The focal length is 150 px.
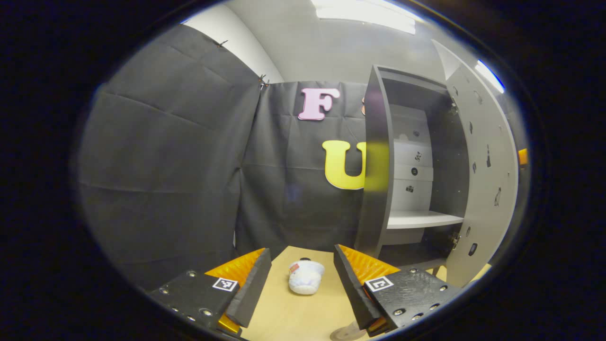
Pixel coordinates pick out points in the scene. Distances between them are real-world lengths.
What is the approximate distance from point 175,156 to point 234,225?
63.5cm

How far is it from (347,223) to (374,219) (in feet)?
1.402

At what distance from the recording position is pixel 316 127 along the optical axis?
979 mm

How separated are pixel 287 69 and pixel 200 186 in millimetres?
2862

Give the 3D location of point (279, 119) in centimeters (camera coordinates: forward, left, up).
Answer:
(104.5, 16.7, 44.5)

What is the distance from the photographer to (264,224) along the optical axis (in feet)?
3.072

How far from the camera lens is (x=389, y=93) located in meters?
0.548

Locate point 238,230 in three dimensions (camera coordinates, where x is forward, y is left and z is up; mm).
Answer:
(954, 458, -472)

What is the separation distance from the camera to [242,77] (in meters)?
0.915

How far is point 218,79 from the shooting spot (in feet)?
2.316

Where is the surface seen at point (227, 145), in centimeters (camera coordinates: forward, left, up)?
(86.7, 47.3, 20.0)

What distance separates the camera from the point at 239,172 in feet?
3.226

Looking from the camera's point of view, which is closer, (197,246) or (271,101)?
(197,246)

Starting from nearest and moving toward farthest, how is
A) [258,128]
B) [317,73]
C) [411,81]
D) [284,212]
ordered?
[411,81]
[284,212]
[258,128]
[317,73]

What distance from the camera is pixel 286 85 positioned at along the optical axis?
1124mm

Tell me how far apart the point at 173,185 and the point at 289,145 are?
750 mm

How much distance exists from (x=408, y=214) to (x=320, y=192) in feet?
1.720

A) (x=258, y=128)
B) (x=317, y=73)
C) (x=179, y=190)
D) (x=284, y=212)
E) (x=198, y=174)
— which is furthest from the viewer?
(x=317, y=73)

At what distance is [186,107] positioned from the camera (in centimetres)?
54.1

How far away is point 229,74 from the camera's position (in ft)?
2.574

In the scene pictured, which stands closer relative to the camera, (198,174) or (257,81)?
(198,174)

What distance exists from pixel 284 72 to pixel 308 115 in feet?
7.534
